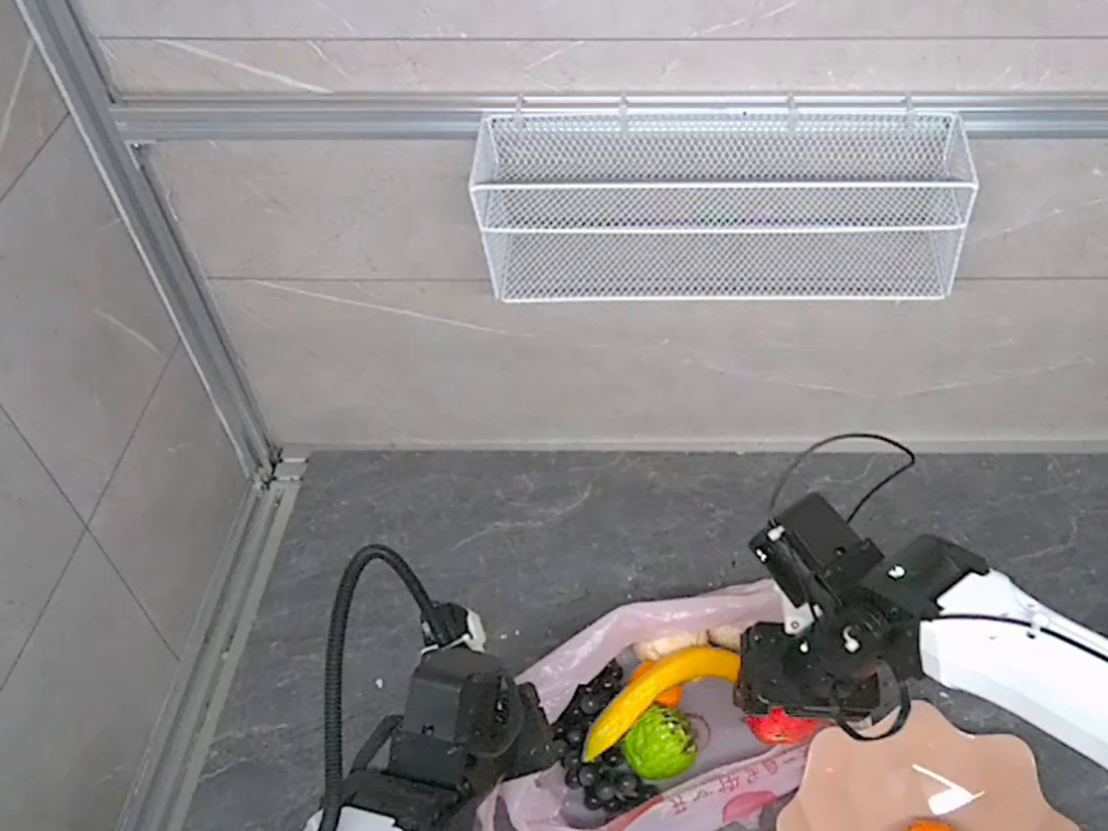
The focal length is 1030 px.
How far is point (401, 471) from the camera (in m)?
1.218
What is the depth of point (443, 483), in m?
1.211
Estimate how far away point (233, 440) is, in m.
1.219
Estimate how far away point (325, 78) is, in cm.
92.1
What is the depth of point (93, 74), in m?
0.893
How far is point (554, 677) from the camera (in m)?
0.906
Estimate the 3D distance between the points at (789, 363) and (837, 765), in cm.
47.9
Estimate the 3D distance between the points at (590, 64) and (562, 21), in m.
0.043
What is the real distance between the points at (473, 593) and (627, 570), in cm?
16.6
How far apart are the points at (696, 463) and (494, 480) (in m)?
0.239
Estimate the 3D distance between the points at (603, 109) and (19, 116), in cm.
47.6
